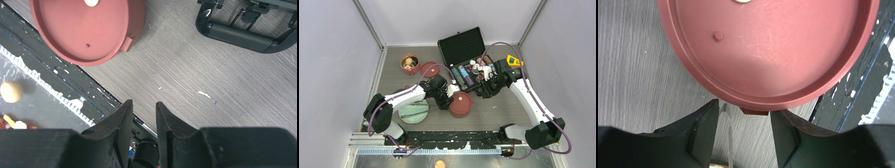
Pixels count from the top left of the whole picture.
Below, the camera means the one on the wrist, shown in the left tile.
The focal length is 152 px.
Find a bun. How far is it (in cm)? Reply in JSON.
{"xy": [10, 91], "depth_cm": 39.2}
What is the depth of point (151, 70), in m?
0.31
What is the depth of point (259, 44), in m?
0.22
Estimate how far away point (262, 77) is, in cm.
26.1
